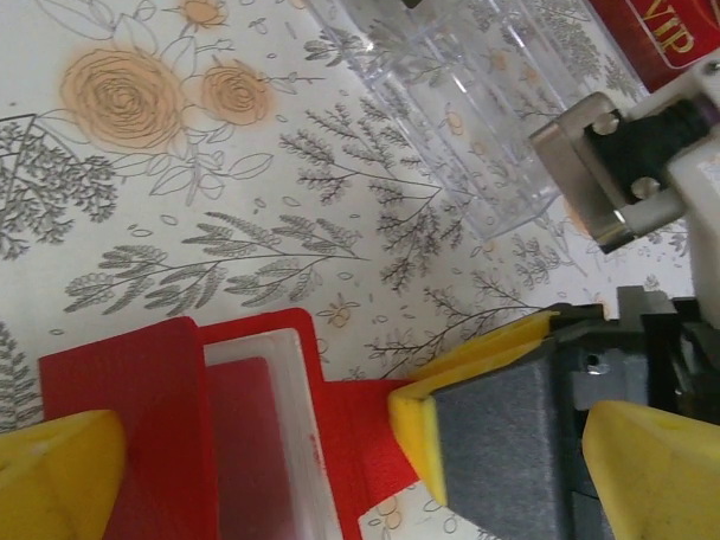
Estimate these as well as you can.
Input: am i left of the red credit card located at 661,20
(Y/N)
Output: Y
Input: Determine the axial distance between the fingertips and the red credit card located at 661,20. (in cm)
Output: 16.1 centimetres
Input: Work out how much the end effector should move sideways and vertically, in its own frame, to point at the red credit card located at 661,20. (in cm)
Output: right: 13.9 centimetres, up: 7.9 centimetres
